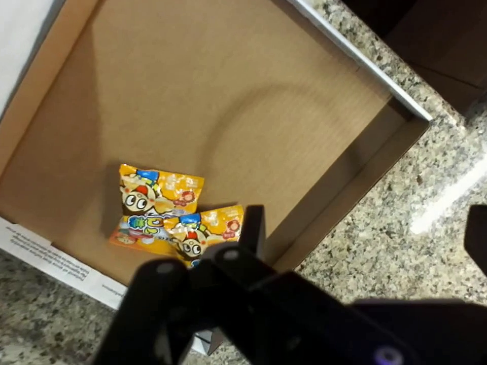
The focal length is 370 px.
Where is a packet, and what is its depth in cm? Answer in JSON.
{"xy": [160, 193], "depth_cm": 42.2}
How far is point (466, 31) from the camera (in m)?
0.646
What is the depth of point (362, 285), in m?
0.489
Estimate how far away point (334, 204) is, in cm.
43.3
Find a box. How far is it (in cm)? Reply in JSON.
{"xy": [202, 87], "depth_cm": 38.7}
